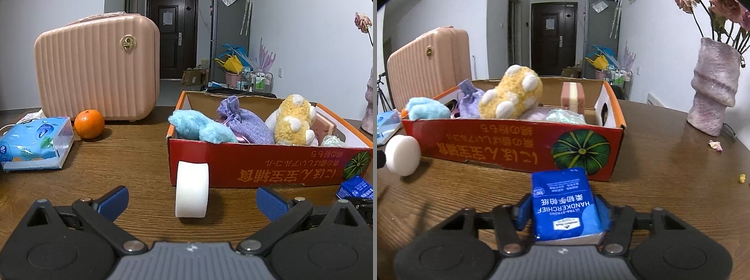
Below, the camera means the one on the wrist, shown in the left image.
How wide does the white foam roll at (192, 189) measure? (in millimeters) Roughly is fine. Digits only.
31

The white foam roll at (192, 189) length? (in millimeters) Roughly is fine. Digits only.
56

Estimate the distance from the camera to the white foam roll at (192, 189). (in millimeters) Roughly is fine. Digits only.
183

